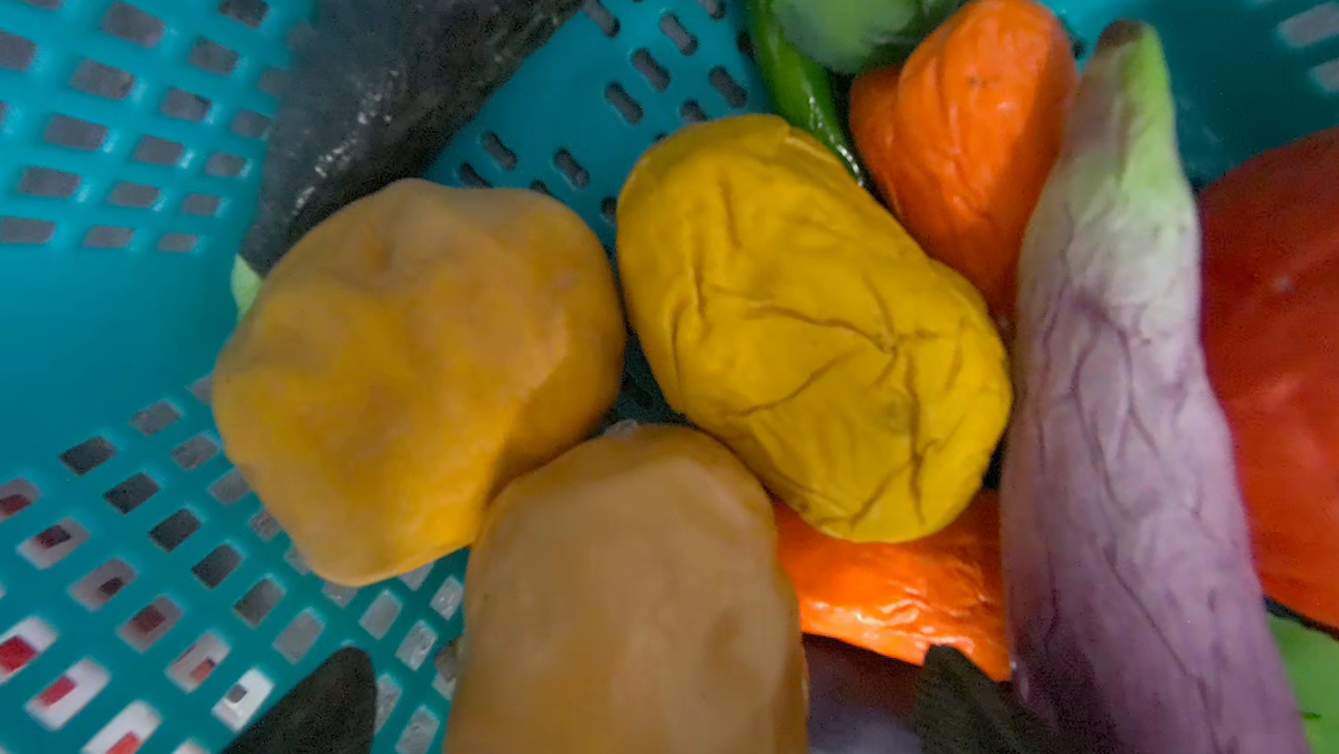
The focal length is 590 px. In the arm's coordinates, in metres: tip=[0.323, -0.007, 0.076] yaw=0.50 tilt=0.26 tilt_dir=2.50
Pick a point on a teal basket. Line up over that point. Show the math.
Teal basket: pixel (25, 295)
Spot straight below the gripper: (636, 681)
Offset right in the image ≈ -0.117 m
Offset up in the image ≈ 0.055 m
Image right, in the arm's axes = (cos(yaw), sin(yaw)) = (cos(0.50), sin(0.50)) = (0.878, 0.479)
Image up, in the arm's axes = (-sin(yaw), cos(yaw)) = (-0.479, 0.878)
Move = offset right × image right + offset up × image up = -0.117 × (0.878, 0.479) + 0.055 × (-0.479, 0.878) = (-0.129, -0.008) m
Goal = tip + move = (0.323, -0.007) + (-0.129, -0.008) = (0.194, -0.015) m
Length of the move = √((-0.129)² + (-0.008)²) = 0.129 m
Lined up before the move (within 0.02 m)? 0.129 ≥ 0.02, so no
